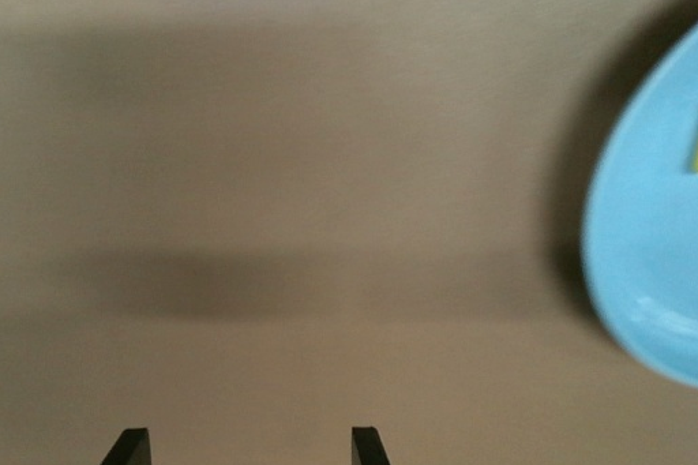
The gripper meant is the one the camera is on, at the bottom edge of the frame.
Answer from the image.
[request] Looking at the gripper, is the plate at pixel x=664, y=254 off to its left or its right?
[reply] Right
[request] To point directly at the plate at pixel x=664, y=254, which way does the arm need to shift in the wrist camera view, upward or downward?
[reply] Up
[request] Along the approach axis, how far is the plate at pixel x=664, y=254 ahead of the jaws? Answer in cm. Roughly is fine.
[reply] 8 cm
